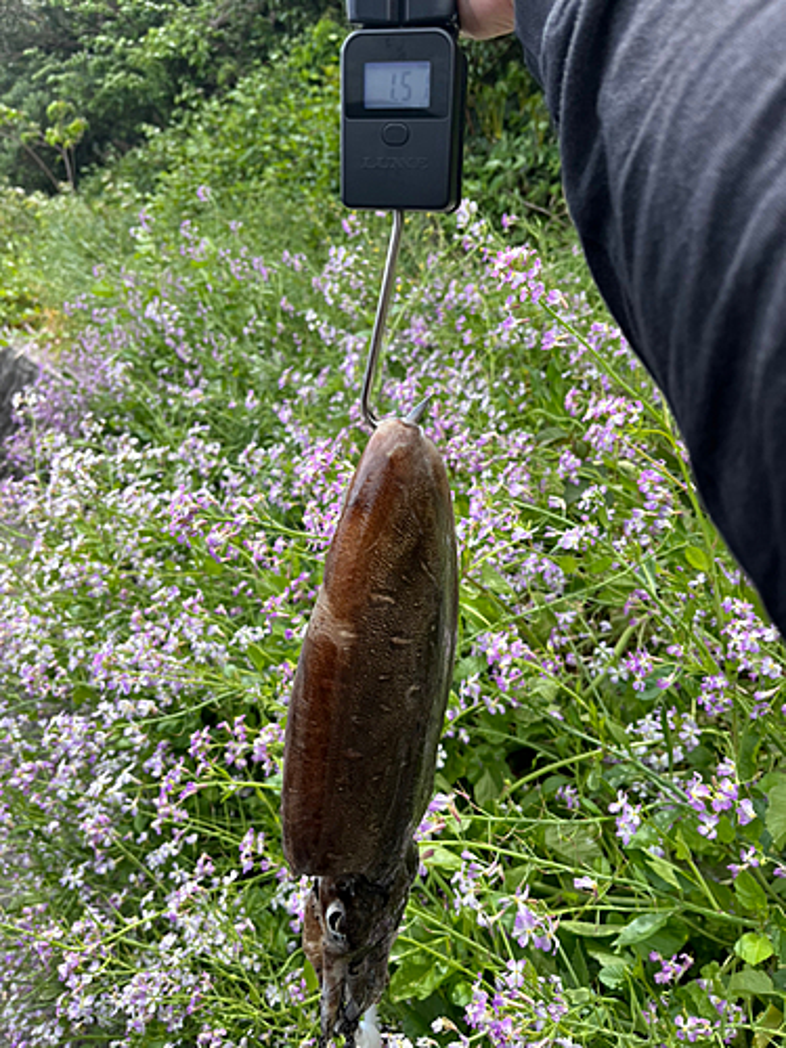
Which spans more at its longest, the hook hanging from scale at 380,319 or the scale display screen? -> The hook hanging from scale
